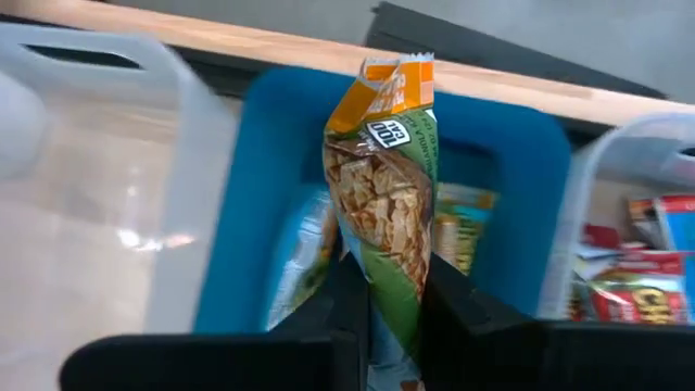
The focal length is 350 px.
Operator: Judging by the image, how wide do you think the slim green-and-orange foil-wrapped granola bar is (cm)? Just the number.
Robot: 2.2
Operator: The slim green-and-orange foil-wrapped granola bar or the blue plastic bin, which one's closer?
Robot: slim green-and-orange foil-wrapped granola bar
Operator: How long is the slim green-and-orange foil-wrapped granola bar from one end to the other (cm)? Just the number.
Robot: 6.0
Operator: How far is the blue plastic bin located at (257,206) away from the slim green-and-orange foil-wrapped granola bar located at (382,196) (cm)? Just the number.
Robot: 10.6
